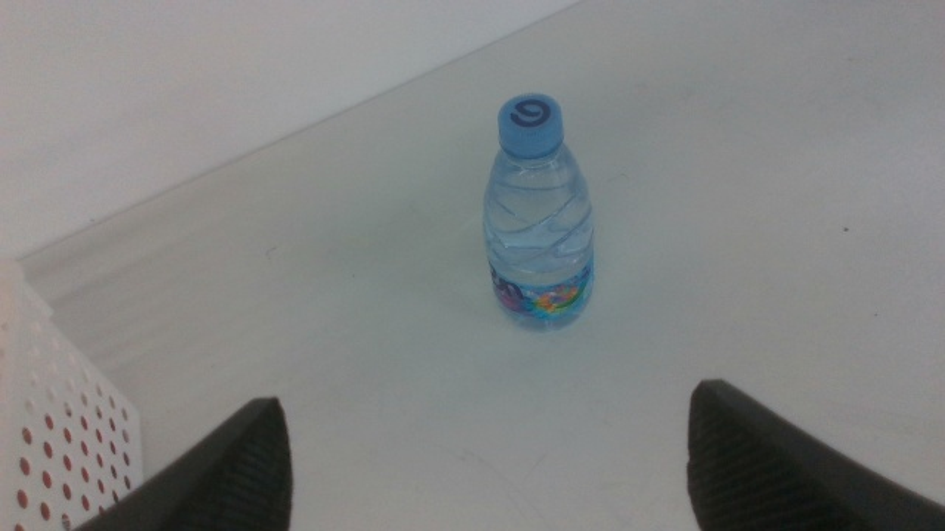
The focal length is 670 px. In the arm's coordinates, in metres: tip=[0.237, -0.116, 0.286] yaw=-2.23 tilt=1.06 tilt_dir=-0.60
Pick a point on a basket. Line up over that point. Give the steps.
Basket: at (61, 428)
Going straight down, the gripper lands: below the picture
Error right in the picture ~ -0.237 m
Error up in the picture ~ 0.106 m
Picture right, in the arm's axes = (cos(yaw), sin(yaw)) = (cos(-2.23), sin(-2.23)) = (-0.612, -0.790)
Picture up, in the arm's axes = (-sin(yaw), cos(yaw)) = (0.790, -0.612)
Move = error right * picture right + error up * picture up = -0.237 * (-0.612, -0.790) + 0.106 * (0.790, -0.612) = (0.229, 0.122) m
Target = tip + move = (0.237, -0.116) + (0.229, 0.122) = (0.466, 0.006) m
Distance to move = sqrt(0.229**2 + 0.122**2) = 0.259 m
Lined up before moving (within 0.02 m)? 0.259 >= 0.02, so no
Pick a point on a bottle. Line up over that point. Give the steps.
Bottle: at (539, 221)
Going straight down, the gripper lands: below the picture
Error right in the picture ~ 0.015 m
Error up in the picture ~ 0.204 m
Picture right, in the arm's axes = (cos(yaw), sin(yaw)) = (cos(-2.23), sin(-2.23)) = (-0.612, -0.790)
Picture up, in the arm's axes = (-sin(yaw), cos(yaw)) = (0.790, -0.612)
Move = error right * picture right + error up * picture up = 0.015 * (-0.612, -0.790) + 0.204 * (0.790, -0.612) = (0.152, -0.137) m
Target = tip + move = (0.237, -0.116) + (0.152, -0.137) = (0.389, -0.253) m
Distance to move = sqrt(0.152**2 + (-0.137)**2) = 0.205 m
Lined up before moving (within 0.02 m)? 0.205 >= 0.02, so no
